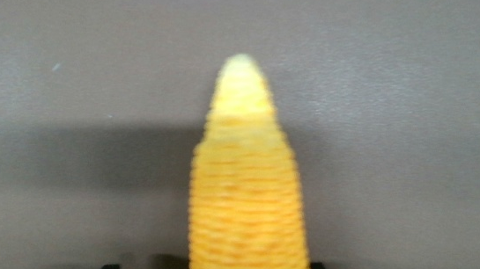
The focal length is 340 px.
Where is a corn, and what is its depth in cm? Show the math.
Pixel: (245, 198)
Edge pixels: (189, 207), (302, 204)
Span in the image = sqrt((302 - 189)^2 + (207 - 204)^2) = 113 px
Physical span ≈ 4.3 cm
Depth = focal length * physical span / span in the image = 340 * 4.3 / 113 = 12.9 cm
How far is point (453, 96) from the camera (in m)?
0.14
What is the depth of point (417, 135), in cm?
14.5
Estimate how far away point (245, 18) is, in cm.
14.4
